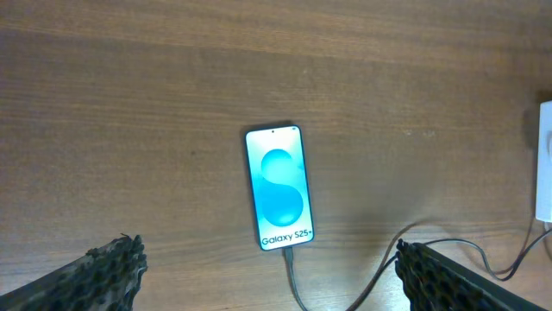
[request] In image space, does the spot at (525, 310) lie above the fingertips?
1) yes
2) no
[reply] 2) no
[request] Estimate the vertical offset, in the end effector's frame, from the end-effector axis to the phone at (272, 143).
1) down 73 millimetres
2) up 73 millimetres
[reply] 1) down 73 millimetres
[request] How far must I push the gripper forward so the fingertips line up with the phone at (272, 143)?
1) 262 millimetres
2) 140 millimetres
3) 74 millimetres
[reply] 1) 262 millimetres
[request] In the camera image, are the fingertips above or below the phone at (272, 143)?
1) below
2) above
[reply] 1) below
